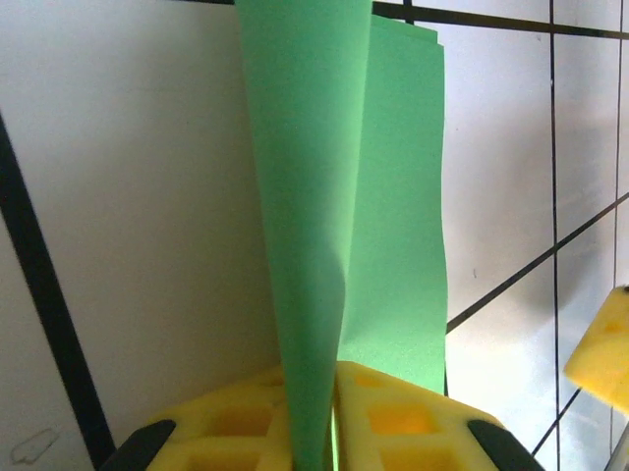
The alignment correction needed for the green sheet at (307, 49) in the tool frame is 0.3 cm to the left and 7.2 cm up.
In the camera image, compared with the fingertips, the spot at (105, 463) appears lower.
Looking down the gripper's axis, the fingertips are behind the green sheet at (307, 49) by 2.0 cm.
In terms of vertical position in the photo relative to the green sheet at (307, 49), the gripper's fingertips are further down.
